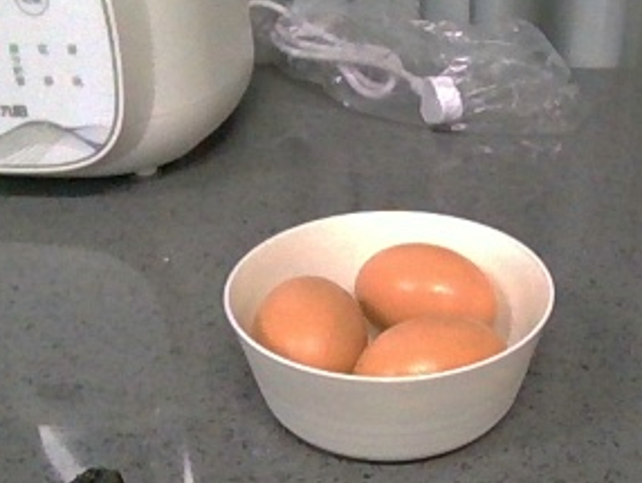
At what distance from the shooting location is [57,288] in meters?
0.43

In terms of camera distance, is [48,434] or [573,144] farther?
[573,144]

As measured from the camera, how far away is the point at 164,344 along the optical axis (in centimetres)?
38.0

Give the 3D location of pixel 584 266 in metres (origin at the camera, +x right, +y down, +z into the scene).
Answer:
(0.127, 0.012, 0.421)

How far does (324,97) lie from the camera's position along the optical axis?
66.1cm

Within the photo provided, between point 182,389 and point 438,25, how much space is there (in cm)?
36.0

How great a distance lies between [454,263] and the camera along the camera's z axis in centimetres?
34.5

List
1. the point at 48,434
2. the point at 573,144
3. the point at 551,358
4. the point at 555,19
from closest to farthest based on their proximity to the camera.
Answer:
the point at 48,434 < the point at 551,358 < the point at 573,144 < the point at 555,19

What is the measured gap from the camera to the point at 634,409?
322 millimetres

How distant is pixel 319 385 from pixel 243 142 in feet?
1.07

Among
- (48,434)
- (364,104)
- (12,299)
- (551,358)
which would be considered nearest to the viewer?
(48,434)

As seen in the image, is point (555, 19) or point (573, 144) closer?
point (573, 144)

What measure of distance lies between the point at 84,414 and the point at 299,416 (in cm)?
8.9

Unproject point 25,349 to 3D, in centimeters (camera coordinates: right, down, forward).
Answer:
(-12.2, 4.5, 38.2)

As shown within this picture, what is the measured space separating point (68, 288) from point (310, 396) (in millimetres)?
181

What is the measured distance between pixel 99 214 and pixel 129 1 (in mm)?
113

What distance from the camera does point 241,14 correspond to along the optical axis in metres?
0.57

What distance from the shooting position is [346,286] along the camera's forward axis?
36.6 centimetres

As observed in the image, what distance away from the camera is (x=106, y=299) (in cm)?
41.5

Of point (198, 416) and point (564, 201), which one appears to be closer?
point (198, 416)

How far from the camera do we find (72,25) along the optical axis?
18.15 inches

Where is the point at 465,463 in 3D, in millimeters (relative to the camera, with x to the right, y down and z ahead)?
(50, 77, 302)

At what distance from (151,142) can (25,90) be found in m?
0.07
